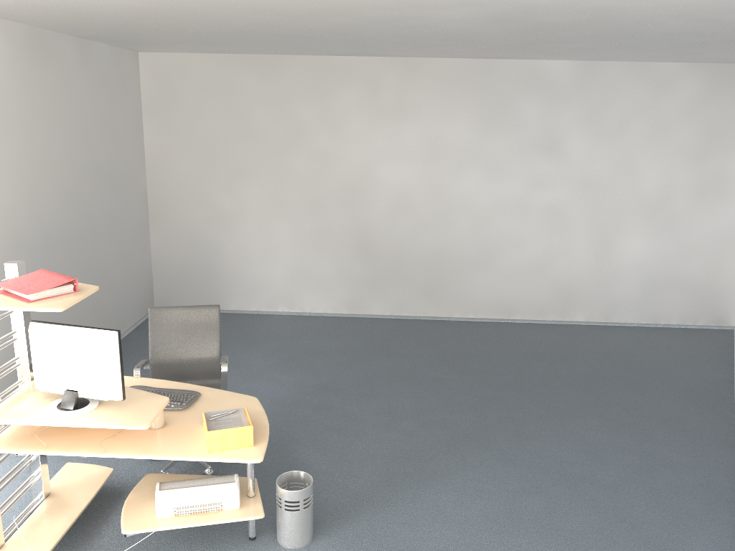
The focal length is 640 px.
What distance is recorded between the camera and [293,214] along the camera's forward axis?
743 cm

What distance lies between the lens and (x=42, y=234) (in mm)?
5221

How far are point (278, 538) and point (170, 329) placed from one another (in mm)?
1624

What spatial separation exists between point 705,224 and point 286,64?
508 cm

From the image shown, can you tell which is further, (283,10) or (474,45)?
(474,45)

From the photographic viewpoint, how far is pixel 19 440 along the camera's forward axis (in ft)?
10.6

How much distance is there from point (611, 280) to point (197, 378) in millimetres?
5085

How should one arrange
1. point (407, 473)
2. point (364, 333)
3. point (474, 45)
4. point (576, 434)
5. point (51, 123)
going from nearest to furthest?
point (407, 473) → point (576, 434) → point (51, 123) → point (474, 45) → point (364, 333)

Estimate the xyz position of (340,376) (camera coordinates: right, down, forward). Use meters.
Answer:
(-0.25, 0.94, 5.94)

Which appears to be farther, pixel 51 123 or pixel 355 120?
pixel 355 120

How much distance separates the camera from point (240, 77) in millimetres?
7077

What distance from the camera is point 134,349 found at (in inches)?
256

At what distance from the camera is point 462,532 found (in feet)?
12.3

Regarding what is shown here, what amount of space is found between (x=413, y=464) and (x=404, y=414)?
0.77 meters

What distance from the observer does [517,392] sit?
18.7 ft

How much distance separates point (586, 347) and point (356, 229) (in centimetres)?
288

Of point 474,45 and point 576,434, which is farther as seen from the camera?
point 474,45

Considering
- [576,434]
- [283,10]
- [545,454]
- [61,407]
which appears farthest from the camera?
[576,434]

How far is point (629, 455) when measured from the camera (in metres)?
4.65

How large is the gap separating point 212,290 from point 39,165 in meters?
2.88

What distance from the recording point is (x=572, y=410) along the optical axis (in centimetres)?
536

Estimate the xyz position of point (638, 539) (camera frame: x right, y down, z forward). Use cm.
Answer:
(158, 155, 372)

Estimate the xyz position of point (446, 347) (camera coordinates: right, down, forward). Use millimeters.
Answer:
(840, 764, 6741)
